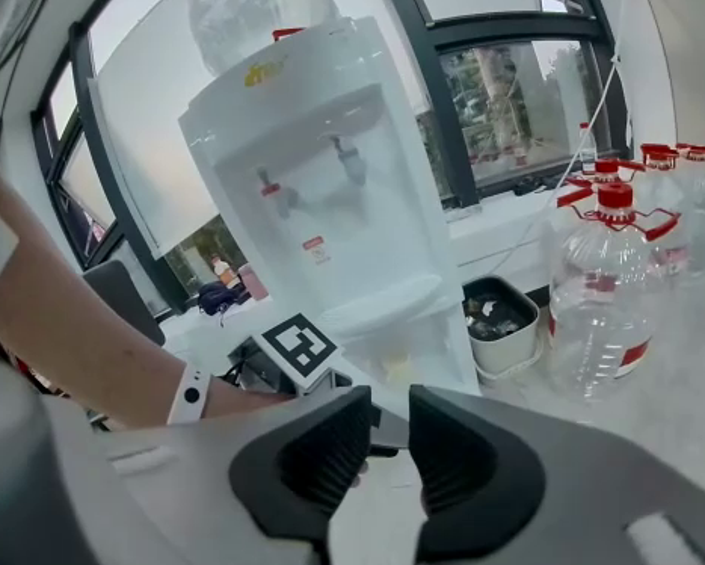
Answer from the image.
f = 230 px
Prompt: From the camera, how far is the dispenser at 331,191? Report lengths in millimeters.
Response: 302

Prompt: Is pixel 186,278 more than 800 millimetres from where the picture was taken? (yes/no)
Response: yes

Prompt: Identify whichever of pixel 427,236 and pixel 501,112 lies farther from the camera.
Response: pixel 501,112

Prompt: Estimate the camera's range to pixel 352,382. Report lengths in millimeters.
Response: 189

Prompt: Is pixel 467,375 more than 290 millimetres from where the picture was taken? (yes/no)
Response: yes

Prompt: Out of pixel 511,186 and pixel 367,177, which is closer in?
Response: pixel 367,177

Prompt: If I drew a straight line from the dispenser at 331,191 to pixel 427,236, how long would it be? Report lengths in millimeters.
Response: 151

